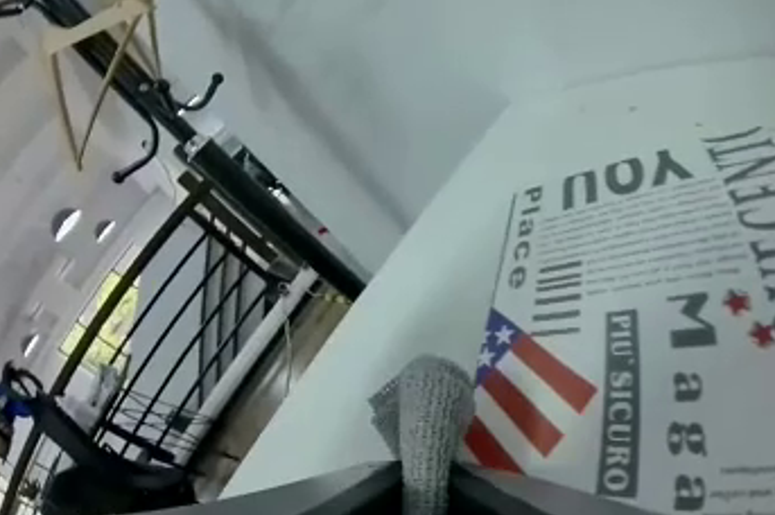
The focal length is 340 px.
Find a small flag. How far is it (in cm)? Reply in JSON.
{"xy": [529, 394], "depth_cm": 10.9}
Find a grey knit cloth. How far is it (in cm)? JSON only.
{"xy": [419, 409], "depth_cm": 10.4}
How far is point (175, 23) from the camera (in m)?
0.545
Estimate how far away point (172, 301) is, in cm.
248.0
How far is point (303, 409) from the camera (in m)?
0.231
